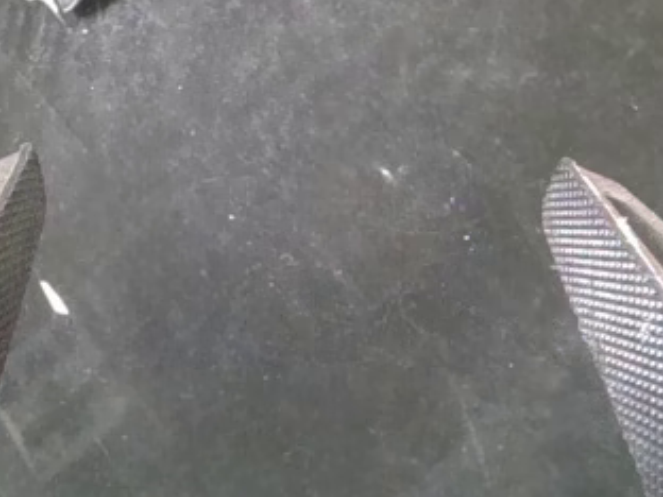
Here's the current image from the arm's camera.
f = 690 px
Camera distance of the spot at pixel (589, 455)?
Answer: 21.3 centimeters
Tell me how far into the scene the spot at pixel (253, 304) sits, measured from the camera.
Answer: 24.4 centimeters
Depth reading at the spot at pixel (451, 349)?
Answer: 22.6 centimeters
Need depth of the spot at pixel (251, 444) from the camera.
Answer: 23.7 centimeters
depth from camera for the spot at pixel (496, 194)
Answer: 23.0 centimeters
